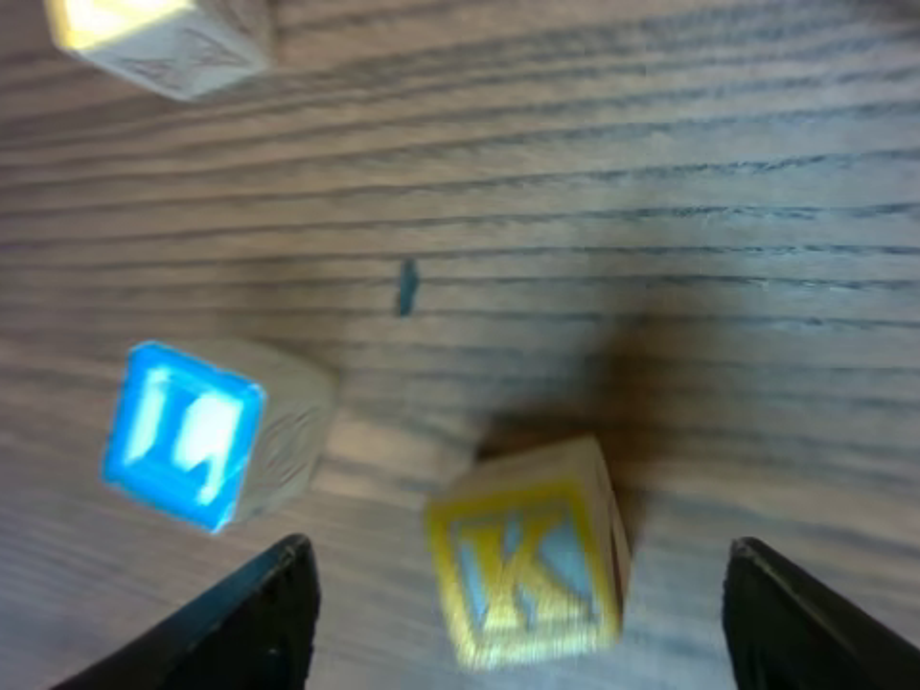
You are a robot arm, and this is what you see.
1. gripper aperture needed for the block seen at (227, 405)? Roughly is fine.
roughly 4 cm
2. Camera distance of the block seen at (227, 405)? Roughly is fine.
roughly 12 cm
